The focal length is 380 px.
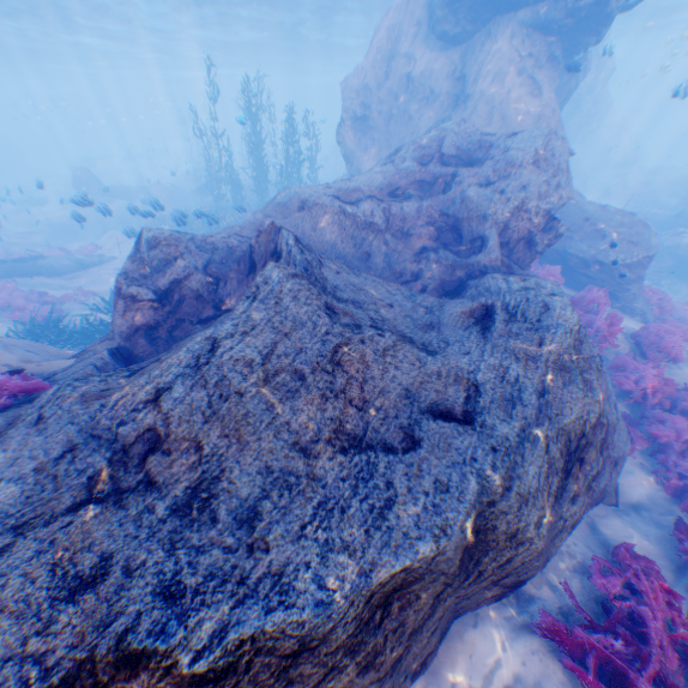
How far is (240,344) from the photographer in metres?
4.13

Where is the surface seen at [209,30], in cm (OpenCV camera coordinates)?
(-1117, -2587, 3252)

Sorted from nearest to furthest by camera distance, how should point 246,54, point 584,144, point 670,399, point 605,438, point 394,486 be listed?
point 394,486 → point 605,438 → point 670,399 → point 584,144 → point 246,54

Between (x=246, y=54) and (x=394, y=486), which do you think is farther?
(x=246, y=54)

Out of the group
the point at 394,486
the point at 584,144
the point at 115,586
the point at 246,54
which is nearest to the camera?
the point at 115,586

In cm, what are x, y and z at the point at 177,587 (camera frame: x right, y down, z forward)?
(-111, 163, 249)

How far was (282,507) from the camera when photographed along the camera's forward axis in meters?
3.04

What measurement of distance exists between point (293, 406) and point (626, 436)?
20.9ft

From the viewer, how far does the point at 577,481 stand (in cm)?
444

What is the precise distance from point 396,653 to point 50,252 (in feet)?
75.8

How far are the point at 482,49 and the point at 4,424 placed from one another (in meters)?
18.0

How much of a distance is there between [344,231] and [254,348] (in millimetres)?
5732

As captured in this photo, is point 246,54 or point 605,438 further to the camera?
point 246,54

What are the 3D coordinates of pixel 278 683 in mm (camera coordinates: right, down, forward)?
(-450, 2337, 2557)

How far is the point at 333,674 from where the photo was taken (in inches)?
109

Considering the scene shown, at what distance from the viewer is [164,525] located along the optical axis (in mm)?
2840

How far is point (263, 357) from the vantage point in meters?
4.05

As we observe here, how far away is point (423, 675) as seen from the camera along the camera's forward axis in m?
4.07

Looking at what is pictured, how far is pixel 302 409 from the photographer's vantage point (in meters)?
3.74

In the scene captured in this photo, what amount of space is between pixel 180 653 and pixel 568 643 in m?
4.03

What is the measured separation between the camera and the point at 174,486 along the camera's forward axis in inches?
122

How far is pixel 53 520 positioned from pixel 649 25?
121ft

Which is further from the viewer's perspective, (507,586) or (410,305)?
(410,305)
